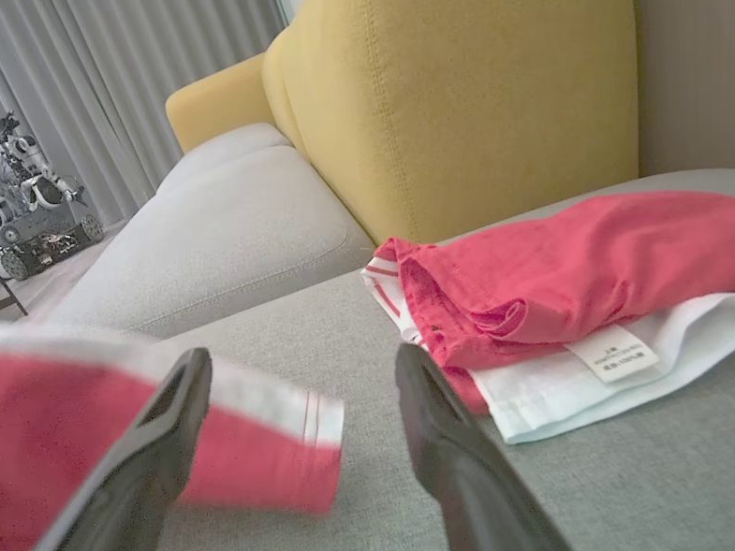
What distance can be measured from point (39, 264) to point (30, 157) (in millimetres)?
721

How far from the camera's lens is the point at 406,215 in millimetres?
586

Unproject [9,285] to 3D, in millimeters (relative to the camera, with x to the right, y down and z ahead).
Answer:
(-2368, 50, 2753)

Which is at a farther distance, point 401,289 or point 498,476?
point 401,289

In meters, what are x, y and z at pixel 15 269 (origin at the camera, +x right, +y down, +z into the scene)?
(-2.351, -0.056, 2.793)

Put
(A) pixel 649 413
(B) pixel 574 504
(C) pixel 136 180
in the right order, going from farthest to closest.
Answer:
(C) pixel 136 180
(A) pixel 649 413
(B) pixel 574 504

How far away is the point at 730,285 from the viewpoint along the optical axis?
0.764ft

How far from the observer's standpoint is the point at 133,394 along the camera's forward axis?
0.177 metres

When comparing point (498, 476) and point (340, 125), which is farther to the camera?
point (340, 125)

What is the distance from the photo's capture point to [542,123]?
0.552 meters

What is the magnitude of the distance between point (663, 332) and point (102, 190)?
396.3 centimetres

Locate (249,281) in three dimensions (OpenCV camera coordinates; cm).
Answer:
(-15.7, 0.7, 60.5)

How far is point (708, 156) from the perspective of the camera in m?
0.544

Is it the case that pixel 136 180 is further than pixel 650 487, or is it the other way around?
pixel 136 180

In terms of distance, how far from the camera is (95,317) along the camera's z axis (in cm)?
61.1

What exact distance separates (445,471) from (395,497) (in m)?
0.133

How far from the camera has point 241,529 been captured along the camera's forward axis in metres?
0.195

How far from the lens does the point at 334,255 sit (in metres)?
0.634

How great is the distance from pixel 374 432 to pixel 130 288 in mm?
553

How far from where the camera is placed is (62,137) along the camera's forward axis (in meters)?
3.247

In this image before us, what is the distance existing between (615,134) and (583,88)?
7.3 centimetres

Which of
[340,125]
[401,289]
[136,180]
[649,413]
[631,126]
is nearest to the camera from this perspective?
[649,413]

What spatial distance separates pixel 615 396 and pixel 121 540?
21.0cm
